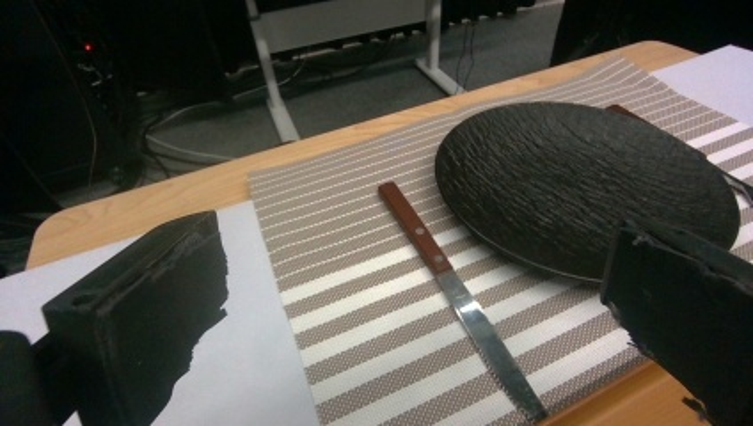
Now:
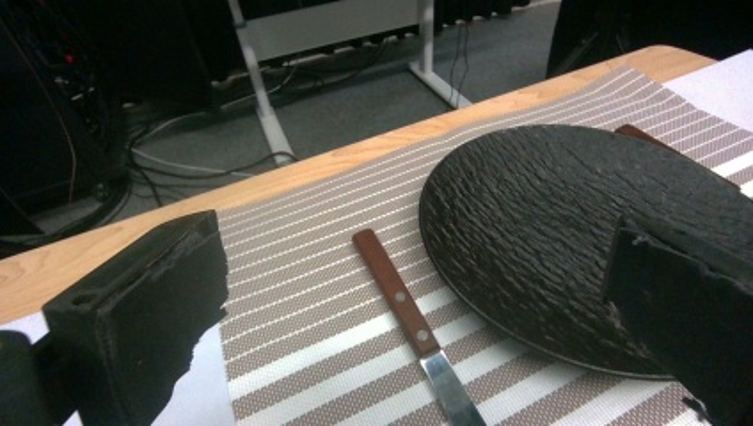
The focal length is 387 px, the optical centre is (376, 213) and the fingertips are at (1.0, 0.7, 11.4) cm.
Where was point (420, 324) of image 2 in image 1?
[436, 251]
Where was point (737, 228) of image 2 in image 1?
[698, 183]
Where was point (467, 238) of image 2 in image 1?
[475, 189]
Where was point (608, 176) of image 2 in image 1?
[595, 144]
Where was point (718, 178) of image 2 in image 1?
[687, 146]
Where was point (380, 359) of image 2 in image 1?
[403, 278]
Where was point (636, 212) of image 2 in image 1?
[618, 173]
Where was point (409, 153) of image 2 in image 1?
[422, 126]
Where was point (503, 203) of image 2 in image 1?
[505, 163]
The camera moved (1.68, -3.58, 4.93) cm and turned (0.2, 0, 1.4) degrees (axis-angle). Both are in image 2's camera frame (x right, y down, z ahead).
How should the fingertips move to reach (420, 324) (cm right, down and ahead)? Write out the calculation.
Match in image 1: (436, 251)
Lens distortion: small
Corrected for the turn = (436, 251) rotated by (-0.2, 0, -1.4) degrees = (437, 251)
Parallax in y = 251 - 324 = -73 px
Pixels from centre = 251 - 213 = 38 px
Depth = (focal length × move down - pixels from centre × move ahead) / parallax = (387 × (-3.58) - 38 × 4.93) / (-73) = (-1385.46 - 187.34) / (-73) = -1572.8 / (-73) = 21.5 cm
Right of the camera = (x - centre x) × depth / focal length = (420 - 376) × 21.5 / 387 = 2.4 cm
Down from the camera = (y - centre y) × depth / focal length = (324 - 213) × 21.5 / 387 = 6.2 cm
From the fingertips = (right, down, depth) - fingertips = (2.4, 6.2, 21.5) - (1.0, 0.7, 11.4) = (1.4, 5.5, 10.1) cm
Would the fingertips close on that exact spot? no
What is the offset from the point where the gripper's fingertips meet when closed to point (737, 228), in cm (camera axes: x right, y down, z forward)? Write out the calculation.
Match in image 1: (698, 183)
Lens distortion: small
Corrected for the turn = (698, 183) rotated by (-0.2, 0, -1.4) degrees = (697, 177)
Parallax in y = 177 - 228 = -51 px
Pixels from centre = 177 - 213 = -36 px
Depth = (focal length × move down - pixels from centre × move ahead) / parallax = (387 × (-3.58) - (-36) × 4.93) / (-51) = (-1385.46 - (-177.48)) / (-51) = -1207.98 / (-51) = 23.7 cm
Right of the camera ≈ 22.4 cm
Down from the camera ≈ 0.9 cm
From the fingertips = (right, down, depth) - fingertips = (22.4, 0.9, 23.7) - (1.0, 0.7, 11.4) = (21.4, 0.2, 12.3) cm
Would the fingertips close on that exact spot? no
